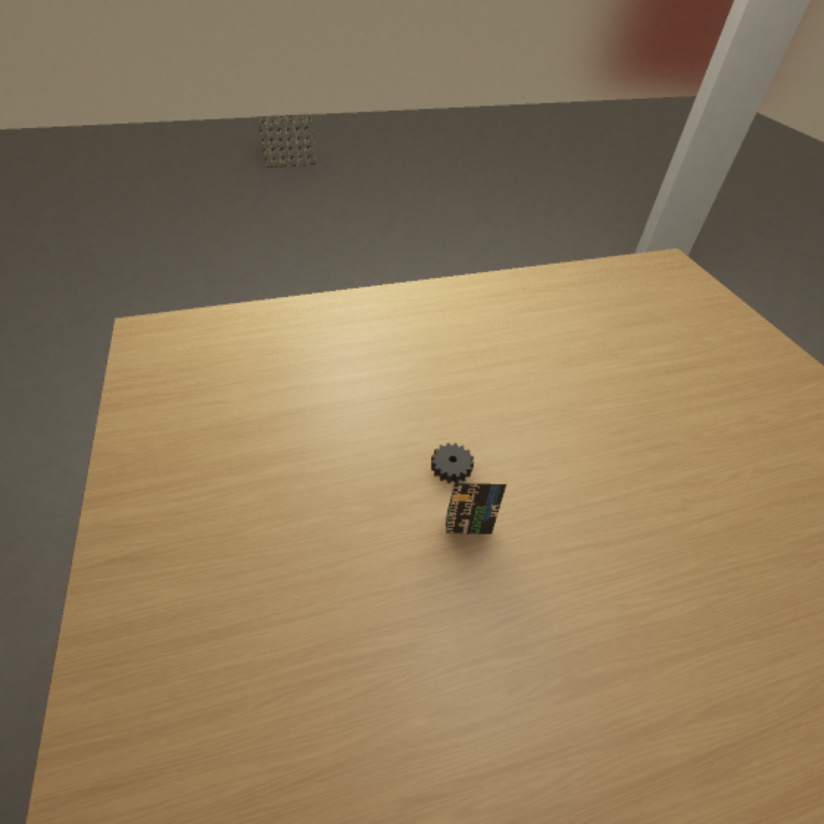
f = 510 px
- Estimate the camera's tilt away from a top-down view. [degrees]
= 43
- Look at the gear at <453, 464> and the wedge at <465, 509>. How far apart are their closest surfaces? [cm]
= 4.9
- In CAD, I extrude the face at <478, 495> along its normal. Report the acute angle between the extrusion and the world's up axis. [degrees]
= 90
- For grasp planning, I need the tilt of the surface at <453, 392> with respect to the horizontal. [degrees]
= 0
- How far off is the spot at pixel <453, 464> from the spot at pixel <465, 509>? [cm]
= 9.5
